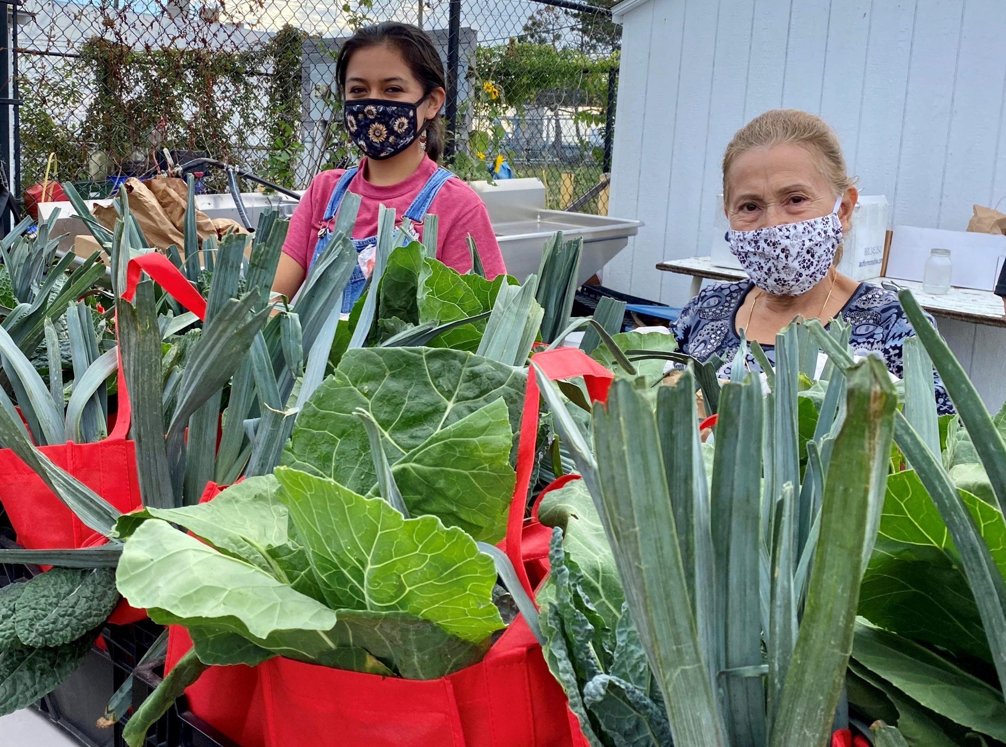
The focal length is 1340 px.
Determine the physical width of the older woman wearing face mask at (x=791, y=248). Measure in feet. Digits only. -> 1.4
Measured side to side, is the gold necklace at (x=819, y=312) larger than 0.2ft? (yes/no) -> Yes.
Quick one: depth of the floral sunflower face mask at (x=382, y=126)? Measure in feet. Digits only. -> 8.8
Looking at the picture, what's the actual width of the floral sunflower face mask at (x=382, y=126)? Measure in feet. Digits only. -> 0.5
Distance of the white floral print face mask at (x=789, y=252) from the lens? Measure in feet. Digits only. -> 7.7
